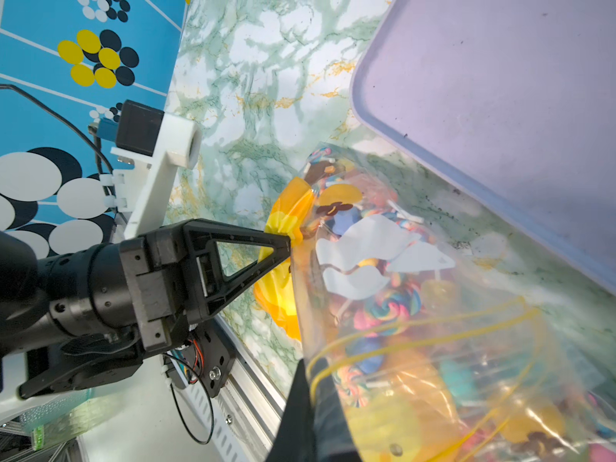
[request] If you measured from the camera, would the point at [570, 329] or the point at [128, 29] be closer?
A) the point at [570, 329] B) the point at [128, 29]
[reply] A
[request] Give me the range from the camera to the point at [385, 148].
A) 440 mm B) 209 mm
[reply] B
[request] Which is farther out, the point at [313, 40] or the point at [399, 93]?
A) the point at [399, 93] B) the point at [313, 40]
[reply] B
